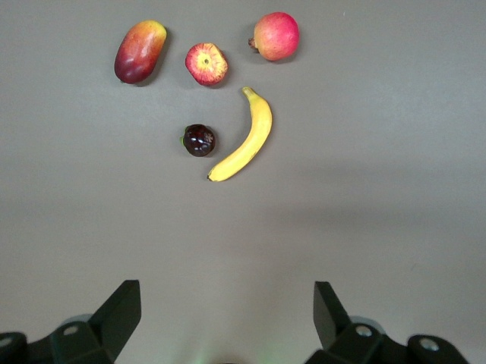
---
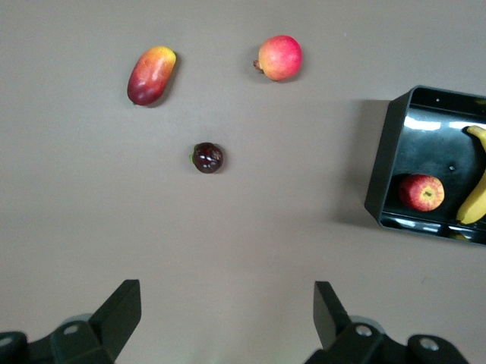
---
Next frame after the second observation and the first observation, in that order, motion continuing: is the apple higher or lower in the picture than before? Higher.
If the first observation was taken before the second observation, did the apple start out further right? No.
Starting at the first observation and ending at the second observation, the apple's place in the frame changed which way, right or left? Right.
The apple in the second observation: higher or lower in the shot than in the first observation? Lower.
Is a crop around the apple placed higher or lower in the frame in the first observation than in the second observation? Higher.
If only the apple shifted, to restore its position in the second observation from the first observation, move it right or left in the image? Right.
